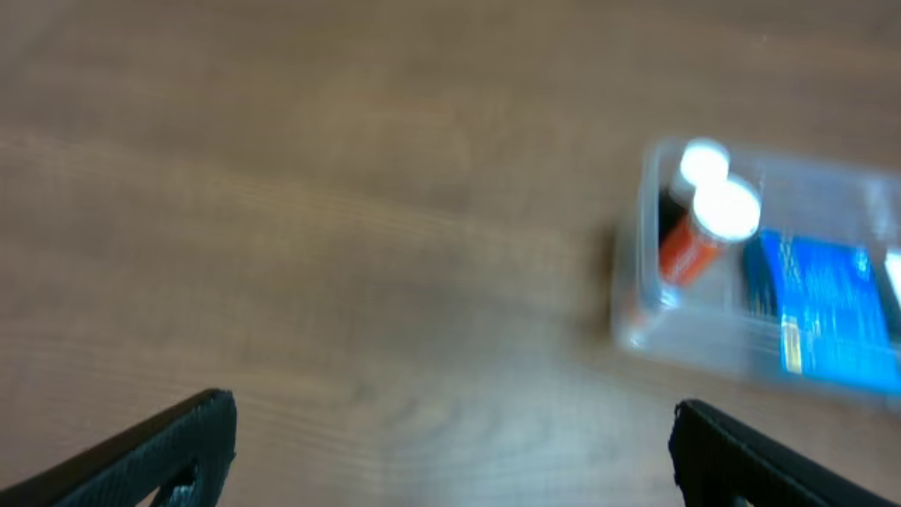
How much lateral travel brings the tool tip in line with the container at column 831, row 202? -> Right by 27.5 cm.
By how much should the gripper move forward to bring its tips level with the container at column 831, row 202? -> Approx. 24.1 cm.
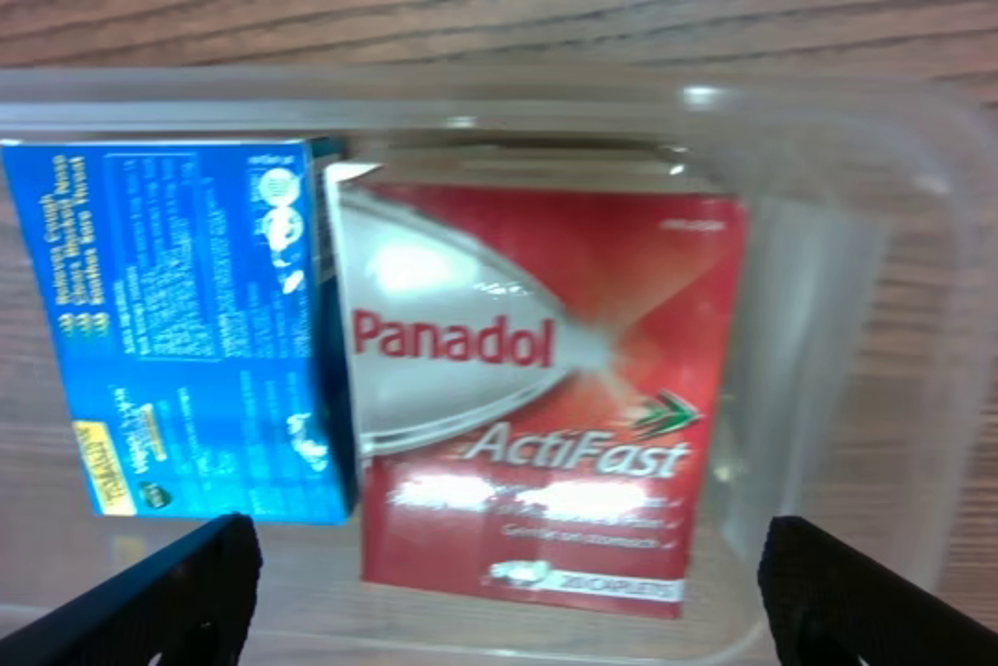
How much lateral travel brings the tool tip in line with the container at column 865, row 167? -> Right by 9.9 cm.
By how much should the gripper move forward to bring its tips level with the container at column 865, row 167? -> Approx. 9.5 cm.
